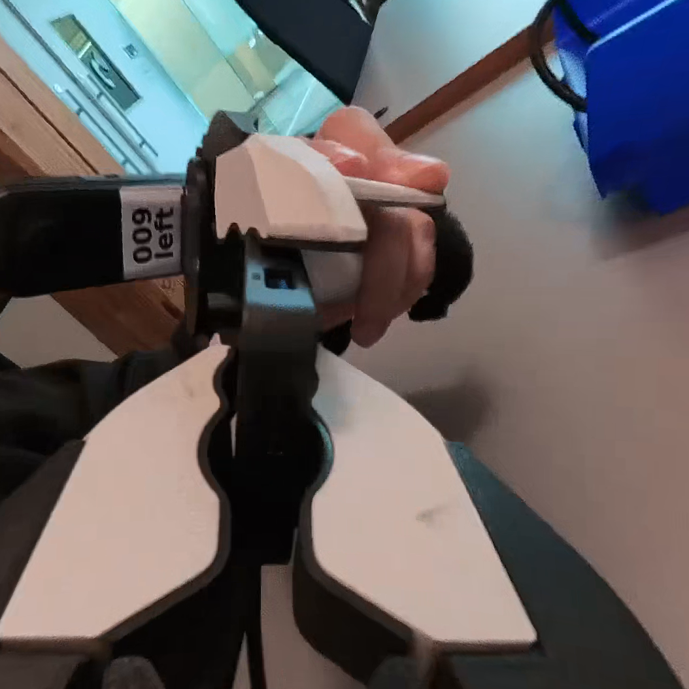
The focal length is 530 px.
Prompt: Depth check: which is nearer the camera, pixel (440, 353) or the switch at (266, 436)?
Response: The switch at (266, 436)

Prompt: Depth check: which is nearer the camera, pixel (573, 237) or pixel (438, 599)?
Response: Pixel (438, 599)

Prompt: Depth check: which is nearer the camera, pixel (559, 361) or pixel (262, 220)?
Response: Pixel (262, 220)

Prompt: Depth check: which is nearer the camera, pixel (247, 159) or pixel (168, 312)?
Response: Pixel (247, 159)

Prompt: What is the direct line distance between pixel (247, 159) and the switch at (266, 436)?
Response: 0.077 m

